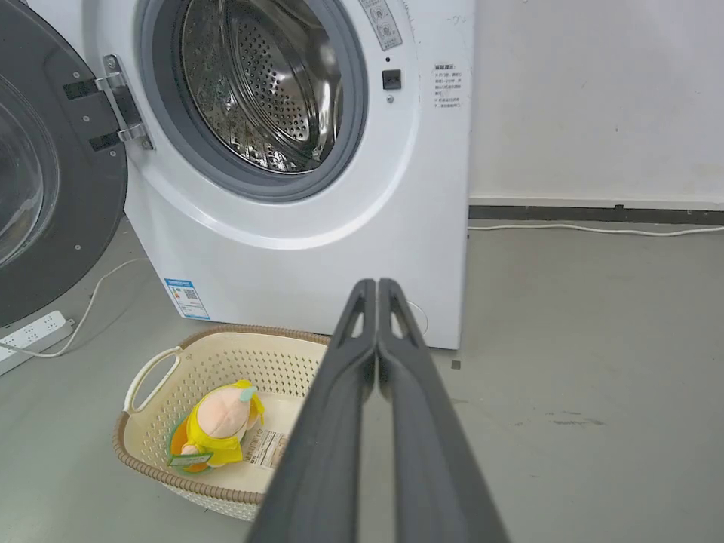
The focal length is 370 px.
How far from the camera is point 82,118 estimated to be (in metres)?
0.50

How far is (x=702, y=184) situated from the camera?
87.1 cm

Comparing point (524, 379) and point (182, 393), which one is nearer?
point (182, 393)

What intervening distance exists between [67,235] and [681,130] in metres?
1.24

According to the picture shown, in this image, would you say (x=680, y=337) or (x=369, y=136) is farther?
(x=680, y=337)

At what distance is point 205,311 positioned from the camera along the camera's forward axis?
78.8cm

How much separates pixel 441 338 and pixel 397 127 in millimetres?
371

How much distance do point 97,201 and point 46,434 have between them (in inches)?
17.79

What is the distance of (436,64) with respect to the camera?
0.40m

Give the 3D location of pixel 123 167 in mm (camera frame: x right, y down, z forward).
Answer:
(-365, -160, 562)

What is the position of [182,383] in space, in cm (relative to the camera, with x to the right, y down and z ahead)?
(-28.0, 17.4, 57.7)

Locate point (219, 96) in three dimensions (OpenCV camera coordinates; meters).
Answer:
(-0.259, -0.318, 0.665)

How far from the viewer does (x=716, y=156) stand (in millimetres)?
827

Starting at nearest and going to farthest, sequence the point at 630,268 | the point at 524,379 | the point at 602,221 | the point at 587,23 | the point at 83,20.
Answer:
the point at 83,20 → the point at 524,379 → the point at 587,23 → the point at 630,268 → the point at 602,221

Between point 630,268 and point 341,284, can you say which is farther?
point 630,268

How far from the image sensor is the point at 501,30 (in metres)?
0.80

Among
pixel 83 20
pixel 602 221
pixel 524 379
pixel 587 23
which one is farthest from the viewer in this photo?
pixel 602 221

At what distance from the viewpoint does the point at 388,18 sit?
40.2cm

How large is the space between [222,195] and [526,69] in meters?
0.73

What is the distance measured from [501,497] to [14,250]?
2.306 feet

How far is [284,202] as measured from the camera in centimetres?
59.3

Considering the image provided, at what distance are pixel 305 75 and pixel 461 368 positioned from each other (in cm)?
70.1

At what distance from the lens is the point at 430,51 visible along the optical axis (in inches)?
15.58
